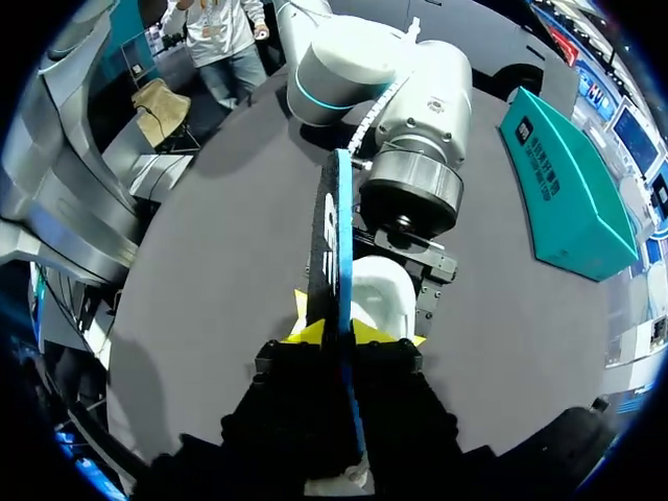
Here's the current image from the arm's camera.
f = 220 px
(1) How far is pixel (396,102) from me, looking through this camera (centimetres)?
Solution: Around 17.7 centimetres.
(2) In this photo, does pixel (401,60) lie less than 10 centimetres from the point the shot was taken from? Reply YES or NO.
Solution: NO.
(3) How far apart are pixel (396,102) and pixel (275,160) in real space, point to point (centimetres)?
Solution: Around 20.8 centimetres.
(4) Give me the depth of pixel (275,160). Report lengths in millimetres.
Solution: Around 317 millimetres.
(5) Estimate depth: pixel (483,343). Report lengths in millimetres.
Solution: Around 203 millimetres.
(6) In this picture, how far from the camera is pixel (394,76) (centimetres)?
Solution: Around 18.2 centimetres.
